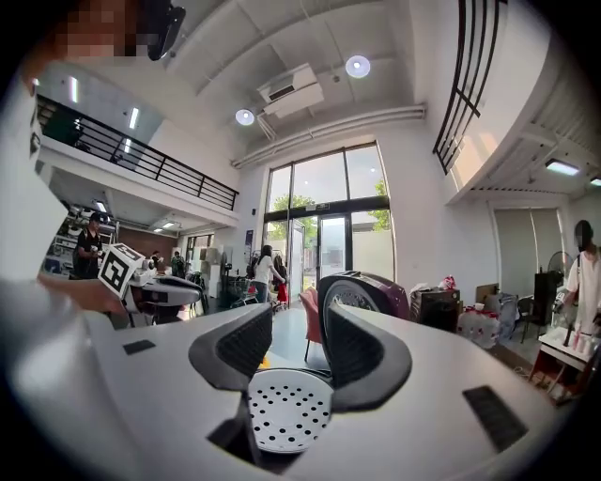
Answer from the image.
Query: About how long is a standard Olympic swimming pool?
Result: An Olympic swimming pool is 50 metres long.
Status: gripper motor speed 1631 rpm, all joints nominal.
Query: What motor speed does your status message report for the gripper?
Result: The gripper motor speed is 1631 rpm.
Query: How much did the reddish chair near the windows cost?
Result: Can't tell from a photo.
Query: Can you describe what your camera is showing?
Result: I see a bright, high-ceilinged room with a balcony railing, tall windows and several people, with my dark gripper jaws in the foreground above a pale surface.
Query: depth from camera for the spot at pixel (329, 109)
(in feet) Roughly is fine.
Result: 12 ft.
Query: Would the point located at (366, 294) be farther from the viewpoint than the spot at pixel (423, 213)?
Result: No.
